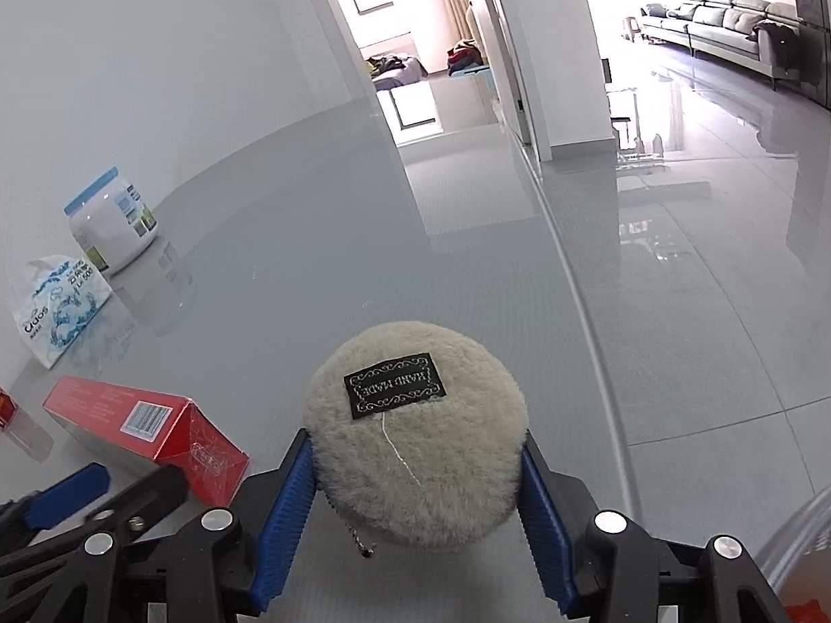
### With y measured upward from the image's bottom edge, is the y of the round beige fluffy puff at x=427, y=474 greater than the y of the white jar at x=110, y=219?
no

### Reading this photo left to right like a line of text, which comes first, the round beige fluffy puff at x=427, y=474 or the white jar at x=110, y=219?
the white jar

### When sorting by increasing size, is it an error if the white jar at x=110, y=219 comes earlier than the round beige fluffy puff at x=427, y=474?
yes

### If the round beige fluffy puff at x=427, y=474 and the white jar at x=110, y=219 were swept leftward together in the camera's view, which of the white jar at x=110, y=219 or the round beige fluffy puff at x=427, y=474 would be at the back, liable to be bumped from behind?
the round beige fluffy puff

